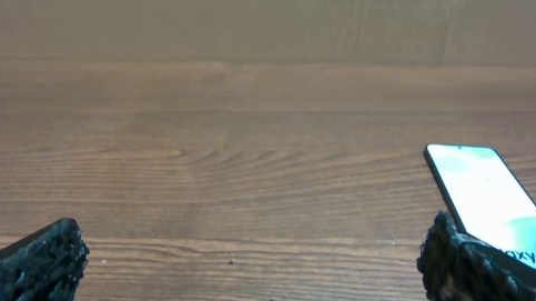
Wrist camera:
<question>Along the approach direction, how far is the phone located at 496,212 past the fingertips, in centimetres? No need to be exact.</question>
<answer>17 centimetres from the fingertips.</answer>
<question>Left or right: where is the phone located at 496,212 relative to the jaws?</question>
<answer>Looks like right.</answer>
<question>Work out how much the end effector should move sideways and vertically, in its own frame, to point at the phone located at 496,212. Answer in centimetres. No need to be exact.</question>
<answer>Move 21 centimetres right and 15 centimetres down.</answer>
